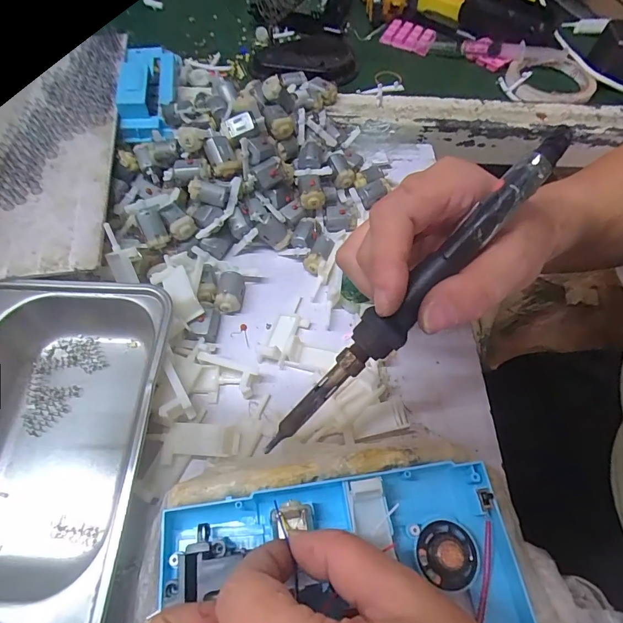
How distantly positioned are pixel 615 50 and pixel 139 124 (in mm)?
509

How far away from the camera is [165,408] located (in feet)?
0.73

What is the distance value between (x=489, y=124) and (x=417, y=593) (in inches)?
16.16

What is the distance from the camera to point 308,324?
0.952ft

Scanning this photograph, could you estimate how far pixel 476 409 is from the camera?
264 mm

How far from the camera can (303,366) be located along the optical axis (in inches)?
10.68

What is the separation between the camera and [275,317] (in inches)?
11.52

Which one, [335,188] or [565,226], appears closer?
[565,226]

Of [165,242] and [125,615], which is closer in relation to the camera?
[125,615]

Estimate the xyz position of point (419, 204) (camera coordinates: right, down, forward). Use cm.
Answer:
(4.5, -4.5, 16.7)

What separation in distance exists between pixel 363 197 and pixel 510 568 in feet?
0.89

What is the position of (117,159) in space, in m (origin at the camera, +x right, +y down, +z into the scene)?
(-0.153, -0.120, 0.314)

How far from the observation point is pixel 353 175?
33.6 centimetres

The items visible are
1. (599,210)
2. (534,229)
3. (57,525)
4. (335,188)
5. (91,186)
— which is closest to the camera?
(534,229)

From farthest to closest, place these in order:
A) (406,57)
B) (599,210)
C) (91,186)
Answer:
1. (406,57)
2. (91,186)
3. (599,210)

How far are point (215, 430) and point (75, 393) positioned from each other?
99mm

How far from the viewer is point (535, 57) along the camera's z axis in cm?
46.1

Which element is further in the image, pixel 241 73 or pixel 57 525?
pixel 241 73

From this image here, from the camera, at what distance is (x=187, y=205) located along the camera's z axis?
319 millimetres

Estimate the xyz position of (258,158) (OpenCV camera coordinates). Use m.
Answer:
(-0.041, -0.119, 0.309)

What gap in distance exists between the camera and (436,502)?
0.673 ft

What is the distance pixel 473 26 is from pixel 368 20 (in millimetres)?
129
